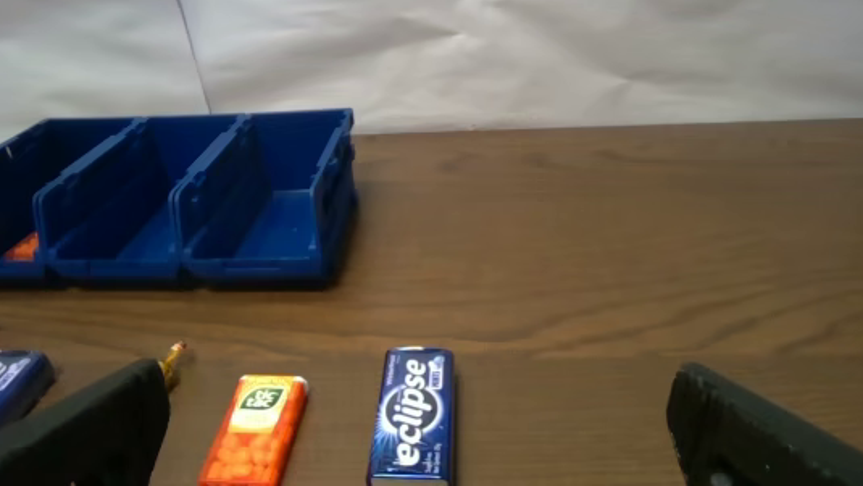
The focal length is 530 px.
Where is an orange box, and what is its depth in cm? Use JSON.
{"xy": [249, 456], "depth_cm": 25.4}
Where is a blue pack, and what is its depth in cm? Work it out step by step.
Location: (413, 439)
Edge pixels: (376, 416), (454, 416)
Apparent size = 454 − 376 = 78 px
Actual size ≈ 3.8 cm
Depth = focal length × actual size ÷ apparent size = 530 × 3.8 ÷ 78 = 25.8 cm
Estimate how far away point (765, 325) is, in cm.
33.1
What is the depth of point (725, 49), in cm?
54.2
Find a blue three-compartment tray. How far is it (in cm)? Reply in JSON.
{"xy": [155, 197], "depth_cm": 48.7}
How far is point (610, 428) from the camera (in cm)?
27.5
